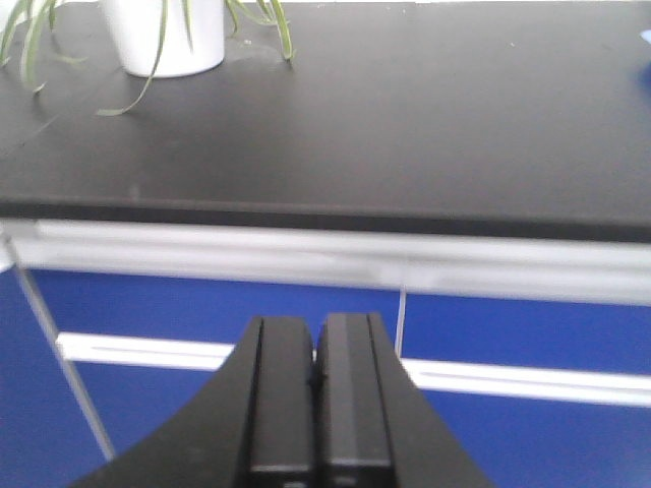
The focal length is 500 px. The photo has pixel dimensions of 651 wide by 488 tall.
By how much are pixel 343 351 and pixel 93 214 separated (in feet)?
1.21

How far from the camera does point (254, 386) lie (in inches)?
3.61

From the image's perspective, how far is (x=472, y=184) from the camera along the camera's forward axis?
41.3cm

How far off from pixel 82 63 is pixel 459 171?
1.722ft

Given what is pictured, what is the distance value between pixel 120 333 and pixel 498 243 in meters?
0.40

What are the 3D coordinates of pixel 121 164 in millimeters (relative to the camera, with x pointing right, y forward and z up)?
(-176, 456, 55)

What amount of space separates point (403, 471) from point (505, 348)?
17.68 inches

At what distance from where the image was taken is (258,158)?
18.05 inches

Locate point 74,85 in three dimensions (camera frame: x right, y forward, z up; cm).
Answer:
(-29.2, 61.0, 16.8)

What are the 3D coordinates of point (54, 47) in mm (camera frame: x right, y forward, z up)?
(-381, 734, 259)

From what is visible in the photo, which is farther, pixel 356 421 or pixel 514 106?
pixel 514 106

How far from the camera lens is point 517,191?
403 mm

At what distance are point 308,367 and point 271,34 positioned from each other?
0.76 meters

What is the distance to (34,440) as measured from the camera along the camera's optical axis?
62.4 centimetres

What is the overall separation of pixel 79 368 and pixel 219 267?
0.27m

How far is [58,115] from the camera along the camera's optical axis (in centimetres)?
54.5

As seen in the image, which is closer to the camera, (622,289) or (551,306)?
(622,289)

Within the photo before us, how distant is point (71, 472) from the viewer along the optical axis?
69.2 centimetres

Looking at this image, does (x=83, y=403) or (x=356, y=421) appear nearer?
(x=356, y=421)

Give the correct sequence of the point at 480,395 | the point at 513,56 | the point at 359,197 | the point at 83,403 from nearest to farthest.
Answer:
1. the point at 359,197
2. the point at 480,395
3. the point at 83,403
4. the point at 513,56

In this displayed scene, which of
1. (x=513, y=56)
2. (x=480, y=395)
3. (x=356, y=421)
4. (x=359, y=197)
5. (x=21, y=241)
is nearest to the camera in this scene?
(x=356, y=421)

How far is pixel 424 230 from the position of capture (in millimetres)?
384

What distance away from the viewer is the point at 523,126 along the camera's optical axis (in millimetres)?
495
